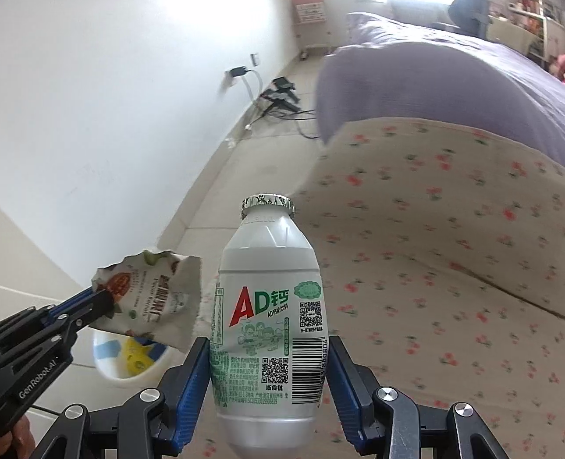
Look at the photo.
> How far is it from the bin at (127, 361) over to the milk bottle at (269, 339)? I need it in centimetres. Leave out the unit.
35.6
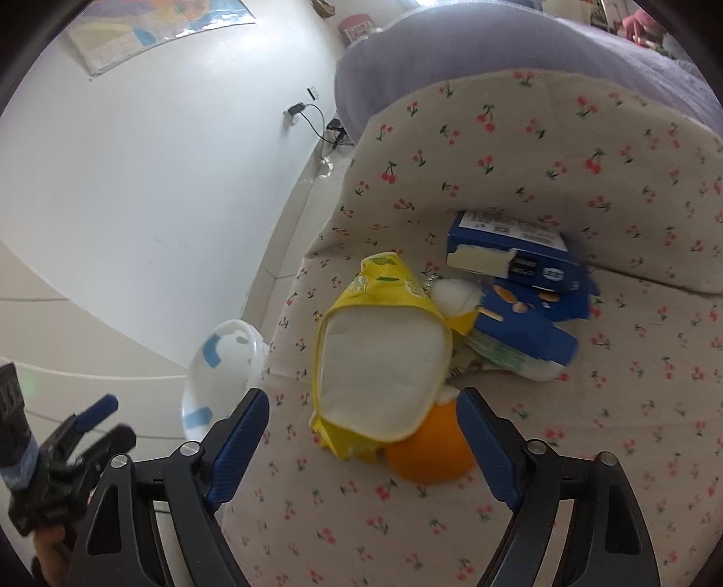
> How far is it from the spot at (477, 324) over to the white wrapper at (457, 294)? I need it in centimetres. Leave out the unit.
3.4
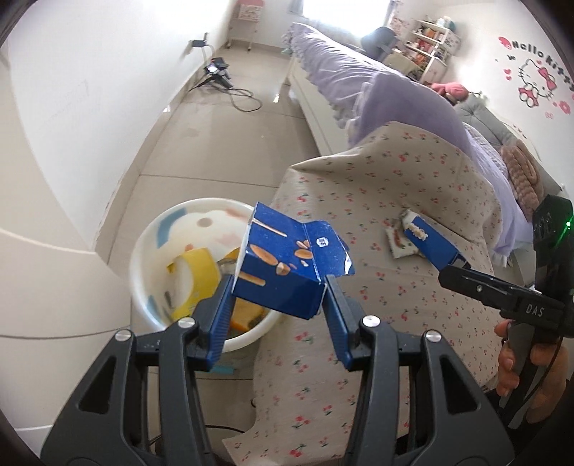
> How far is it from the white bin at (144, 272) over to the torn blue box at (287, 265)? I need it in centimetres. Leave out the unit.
19.6
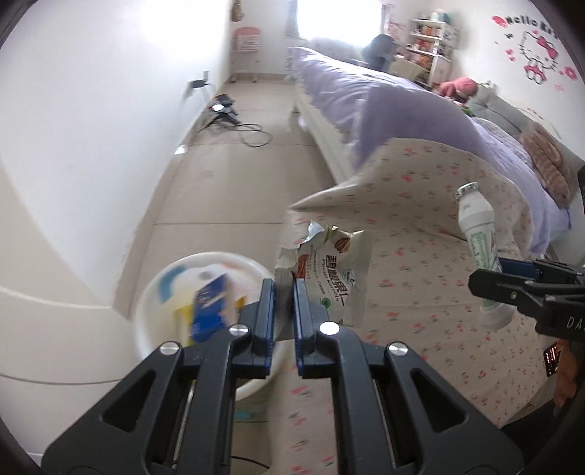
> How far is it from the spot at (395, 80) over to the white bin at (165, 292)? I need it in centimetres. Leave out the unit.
151.2
